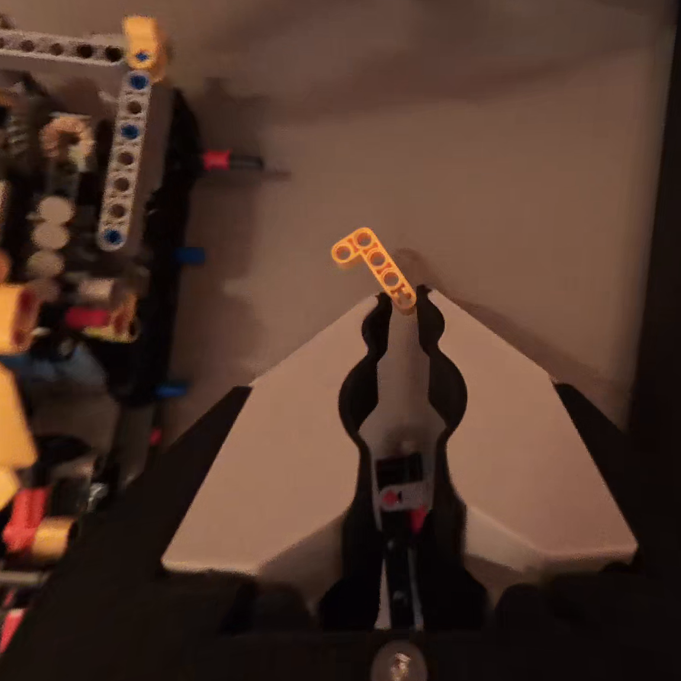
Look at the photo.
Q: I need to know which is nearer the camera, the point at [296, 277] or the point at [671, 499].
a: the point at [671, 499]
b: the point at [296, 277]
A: a
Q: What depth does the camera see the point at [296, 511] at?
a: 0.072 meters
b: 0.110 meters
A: a
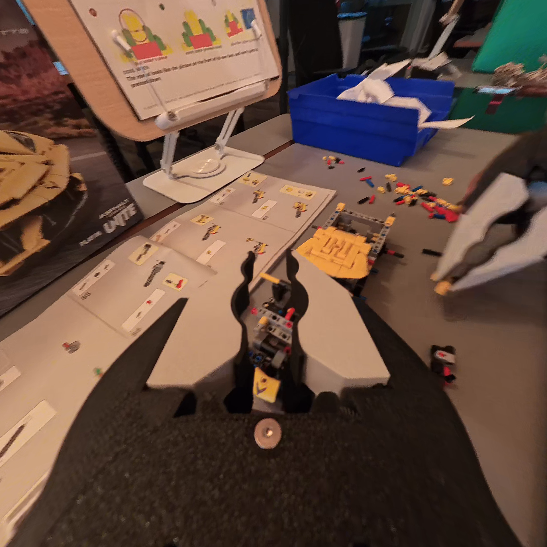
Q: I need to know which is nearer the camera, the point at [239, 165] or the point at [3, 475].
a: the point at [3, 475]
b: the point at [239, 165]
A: a
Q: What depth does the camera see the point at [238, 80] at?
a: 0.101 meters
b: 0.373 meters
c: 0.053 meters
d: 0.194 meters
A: b
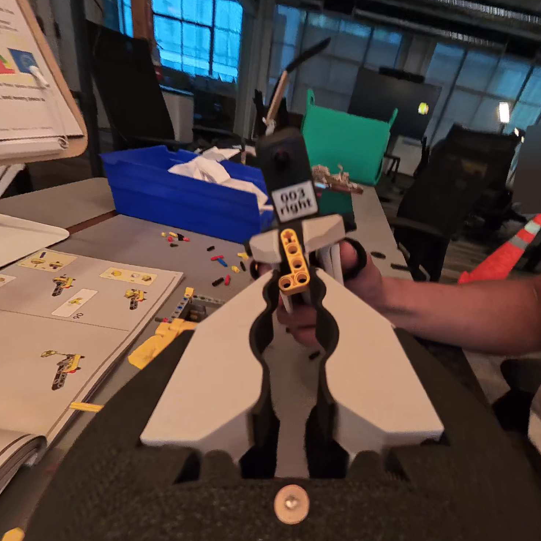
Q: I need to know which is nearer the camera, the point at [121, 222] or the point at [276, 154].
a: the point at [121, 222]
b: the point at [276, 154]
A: b
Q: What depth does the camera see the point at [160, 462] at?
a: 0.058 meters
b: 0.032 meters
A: a
